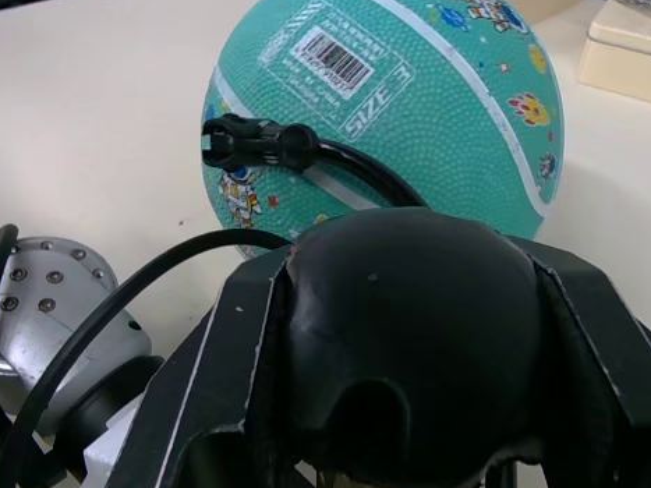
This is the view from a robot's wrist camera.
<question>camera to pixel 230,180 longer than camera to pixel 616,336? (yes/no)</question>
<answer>Yes.</answer>
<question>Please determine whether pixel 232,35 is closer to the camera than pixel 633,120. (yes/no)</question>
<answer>Yes.</answer>
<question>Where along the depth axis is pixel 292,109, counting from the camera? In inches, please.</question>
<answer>8.6 in.</answer>
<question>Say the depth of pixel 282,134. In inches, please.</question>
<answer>7.9 in.</answer>
